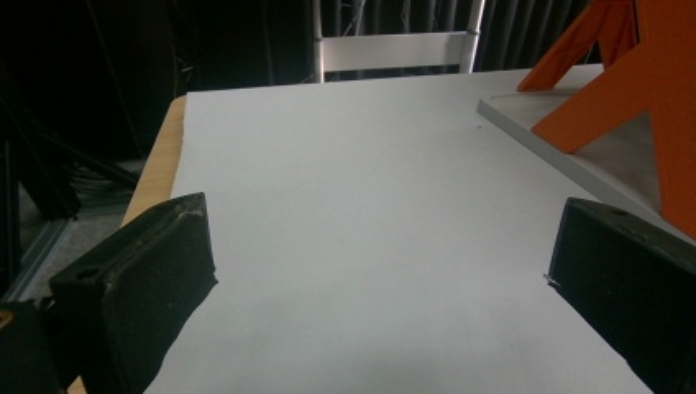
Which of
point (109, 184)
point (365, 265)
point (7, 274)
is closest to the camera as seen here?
point (365, 265)

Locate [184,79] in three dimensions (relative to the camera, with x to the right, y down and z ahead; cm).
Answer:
(-72.0, -51.9, 156.1)

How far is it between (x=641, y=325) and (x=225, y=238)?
0.576 feet

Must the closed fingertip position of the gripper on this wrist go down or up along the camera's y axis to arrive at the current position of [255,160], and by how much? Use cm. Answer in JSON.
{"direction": "up", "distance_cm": 3.5}

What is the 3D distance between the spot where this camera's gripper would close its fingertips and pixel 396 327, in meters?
0.060

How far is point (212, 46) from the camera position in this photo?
1.683 meters

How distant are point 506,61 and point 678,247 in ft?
7.556

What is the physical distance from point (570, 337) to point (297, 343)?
111mm

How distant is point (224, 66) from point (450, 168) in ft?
5.741

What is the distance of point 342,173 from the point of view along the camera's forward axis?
24.8cm

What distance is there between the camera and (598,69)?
0.419 meters

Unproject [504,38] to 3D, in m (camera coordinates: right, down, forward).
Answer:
(0.879, -0.892, 1.987)

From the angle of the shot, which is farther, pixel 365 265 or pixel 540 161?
pixel 540 161

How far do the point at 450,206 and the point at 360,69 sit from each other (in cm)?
179.5

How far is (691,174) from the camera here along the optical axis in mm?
174

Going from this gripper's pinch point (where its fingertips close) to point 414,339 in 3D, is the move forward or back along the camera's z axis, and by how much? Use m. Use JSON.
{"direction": "forward", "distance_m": 0.031}

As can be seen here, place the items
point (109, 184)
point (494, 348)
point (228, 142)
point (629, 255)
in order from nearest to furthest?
point (629, 255), point (494, 348), point (228, 142), point (109, 184)

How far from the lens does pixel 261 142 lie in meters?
0.286

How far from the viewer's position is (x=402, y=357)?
138 mm

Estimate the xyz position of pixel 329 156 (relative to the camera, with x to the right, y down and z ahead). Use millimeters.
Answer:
(-14, -30, 266)

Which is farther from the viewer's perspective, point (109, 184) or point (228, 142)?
point (109, 184)

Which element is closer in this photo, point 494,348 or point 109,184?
point 494,348

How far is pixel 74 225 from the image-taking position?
1.180m

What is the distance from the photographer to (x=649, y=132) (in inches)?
10.89

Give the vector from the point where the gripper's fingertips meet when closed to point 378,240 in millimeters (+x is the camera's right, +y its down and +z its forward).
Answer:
(7, 16, 79)

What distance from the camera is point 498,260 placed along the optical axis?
0.180 meters

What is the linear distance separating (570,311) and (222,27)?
6.046 feet
